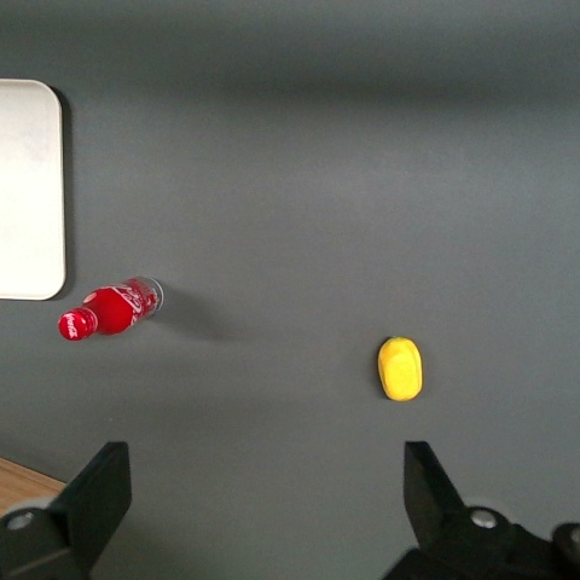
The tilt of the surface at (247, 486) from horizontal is 0 degrees.
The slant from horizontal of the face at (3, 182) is 0 degrees.
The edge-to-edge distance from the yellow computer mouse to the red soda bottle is 27.2 centimeters.
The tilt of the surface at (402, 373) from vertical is 87 degrees.
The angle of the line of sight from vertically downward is 7 degrees.
